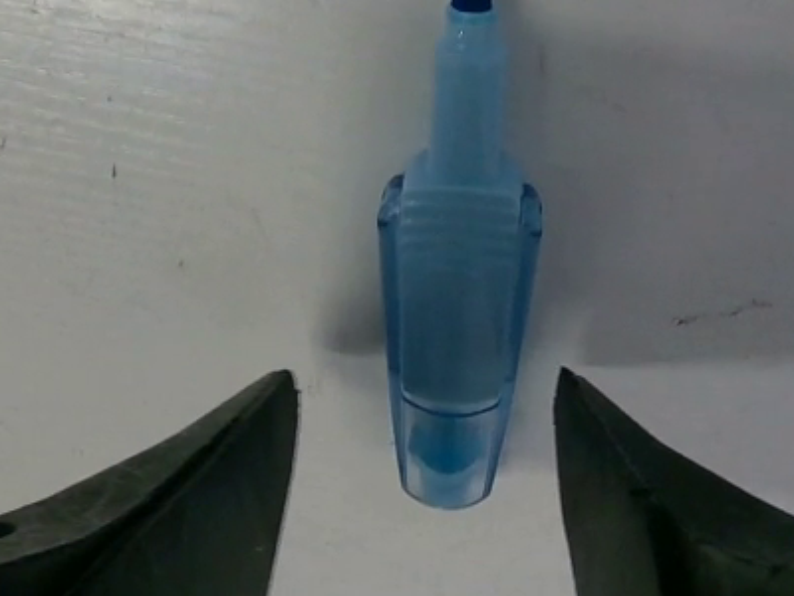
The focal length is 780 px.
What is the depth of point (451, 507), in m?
0.170
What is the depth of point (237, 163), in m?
0.131
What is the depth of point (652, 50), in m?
0.114
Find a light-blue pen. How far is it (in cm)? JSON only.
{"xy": [459, 219], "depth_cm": 12.2}
